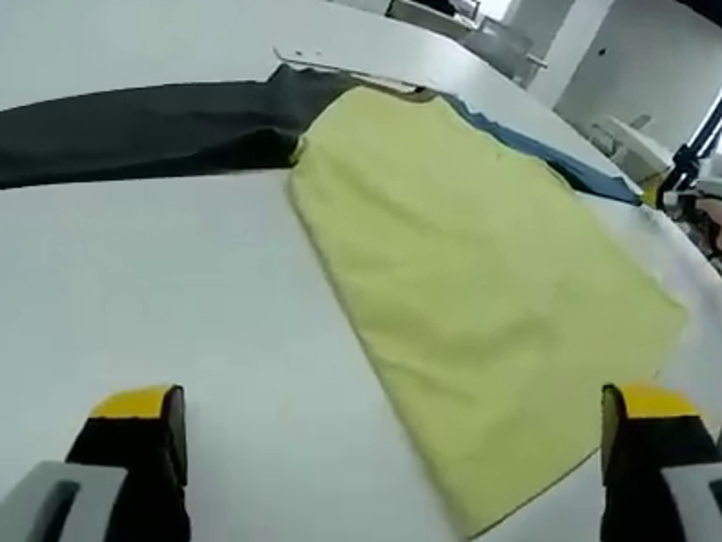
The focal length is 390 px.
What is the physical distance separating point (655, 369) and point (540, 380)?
0.142 m

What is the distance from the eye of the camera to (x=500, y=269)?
0.248 metres

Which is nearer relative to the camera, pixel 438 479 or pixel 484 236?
pixel 438 479

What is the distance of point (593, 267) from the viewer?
304 mm

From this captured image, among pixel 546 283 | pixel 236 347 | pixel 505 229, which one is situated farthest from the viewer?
pixel 505 229

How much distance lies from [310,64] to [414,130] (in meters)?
0.170

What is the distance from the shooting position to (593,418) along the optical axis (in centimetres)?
18.2

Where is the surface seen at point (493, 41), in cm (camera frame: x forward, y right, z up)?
(231.0, 94.7, 165.4)

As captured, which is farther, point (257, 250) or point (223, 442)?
point (257, 250)

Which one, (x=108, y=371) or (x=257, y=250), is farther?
(x=257, y=250)

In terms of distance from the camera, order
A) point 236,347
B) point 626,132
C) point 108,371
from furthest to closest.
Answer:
point 626,132, point 236,347, point 108,371

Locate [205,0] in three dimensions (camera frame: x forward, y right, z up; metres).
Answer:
(0.505, -0.284, 0.454)

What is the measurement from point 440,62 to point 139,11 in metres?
0.571

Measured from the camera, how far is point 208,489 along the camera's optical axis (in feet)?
0.356

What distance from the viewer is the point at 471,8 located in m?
3.297

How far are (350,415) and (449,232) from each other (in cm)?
15.1

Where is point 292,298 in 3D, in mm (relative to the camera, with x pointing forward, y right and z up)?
(179, -32, -13)

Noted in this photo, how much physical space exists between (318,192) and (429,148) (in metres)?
0.150

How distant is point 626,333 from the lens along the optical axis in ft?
0.827

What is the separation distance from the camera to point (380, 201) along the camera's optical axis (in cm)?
25.0

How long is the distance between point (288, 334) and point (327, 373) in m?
0.024

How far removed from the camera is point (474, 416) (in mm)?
163

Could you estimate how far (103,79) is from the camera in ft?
0.803
